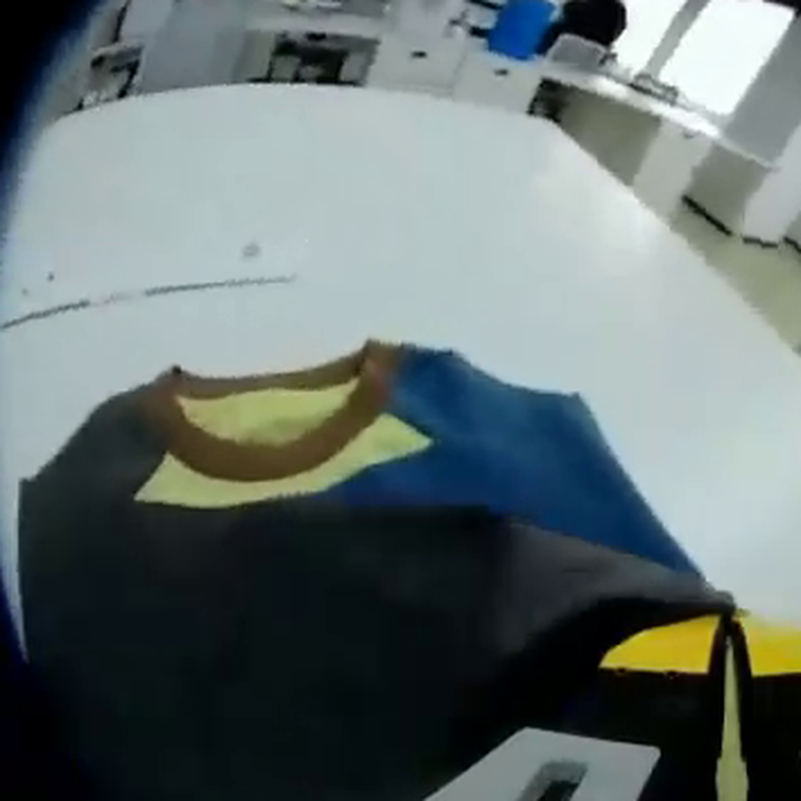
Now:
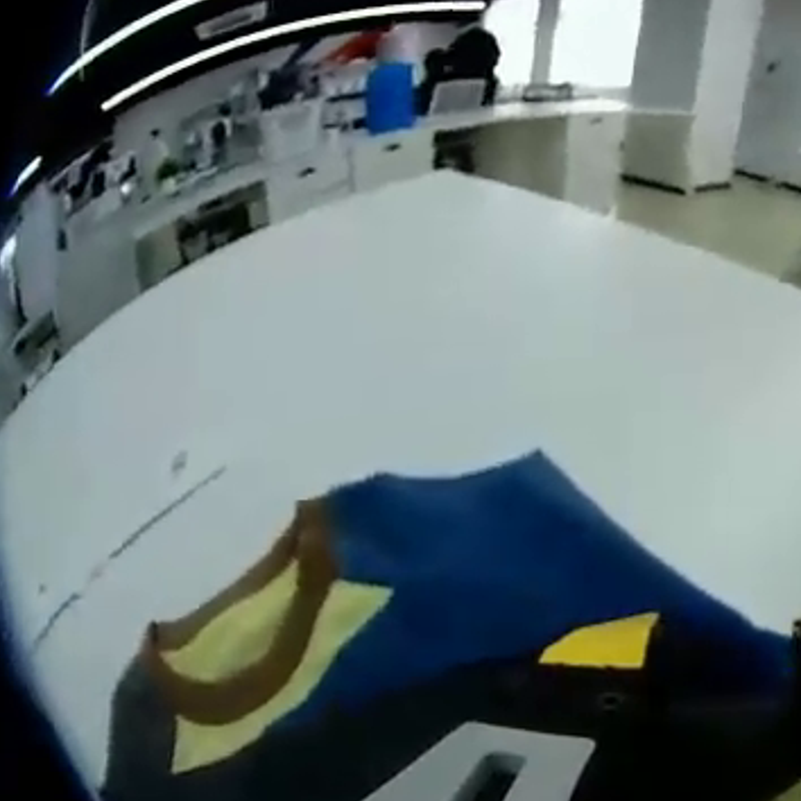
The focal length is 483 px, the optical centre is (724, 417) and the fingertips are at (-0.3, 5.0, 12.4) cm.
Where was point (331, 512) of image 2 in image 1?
[398, 360]
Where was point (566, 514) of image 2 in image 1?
[596, 455]
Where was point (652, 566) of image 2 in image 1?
[657, 528]
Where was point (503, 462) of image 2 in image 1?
[550, 391]
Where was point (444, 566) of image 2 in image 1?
[483, 443]
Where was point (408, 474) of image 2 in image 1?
[474, 363]
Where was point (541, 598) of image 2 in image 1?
[557, 499]
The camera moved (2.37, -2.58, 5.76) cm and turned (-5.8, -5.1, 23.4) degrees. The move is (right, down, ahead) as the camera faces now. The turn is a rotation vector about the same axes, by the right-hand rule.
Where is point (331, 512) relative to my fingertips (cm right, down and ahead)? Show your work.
Match in image 1: (398, 360)
Lens distortion: too large to triangulate
Estimated depth ≈ 15.2 cm
Right of the camera ≈ -16.8 cm
Down from the camera ≈ 4.1 cm
Offset = (right, down, depth) - fingertips = (-16.8, 4.1, 15.2) - (-0.3, 5.0, 12.4) = (-16.5, -0.9, 2.8) cm
Between the fingers? no
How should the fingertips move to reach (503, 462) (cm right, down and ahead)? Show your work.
Match in image 1: (550, 391)
Lens distortion: too large to triangulate
Estimated depth ≈ 20.3 cm
Right of the camera ≈ -10.1 cm
Down from the camera ≈ 2.1 cm
Offset = (right, down, depth) - fingertips = (-10.1, 2.1, 20.3) - (-0.3, 5.0, 12.4) = (-9.8, -2.9, 7.9) cm
Between the fingers? no
